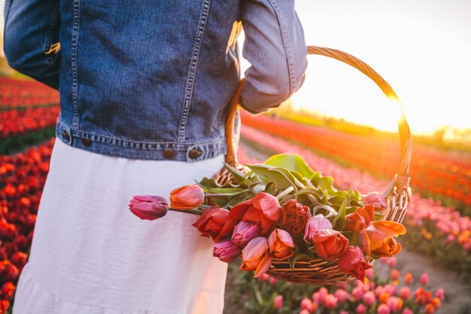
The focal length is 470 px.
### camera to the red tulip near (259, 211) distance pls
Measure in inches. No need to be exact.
Roughly 30 inches

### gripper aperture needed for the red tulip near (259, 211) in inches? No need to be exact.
Roughly 3 inches

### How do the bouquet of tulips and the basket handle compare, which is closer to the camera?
The bouquet of tulips

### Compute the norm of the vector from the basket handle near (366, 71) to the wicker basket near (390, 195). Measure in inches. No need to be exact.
Roughly 11 inches

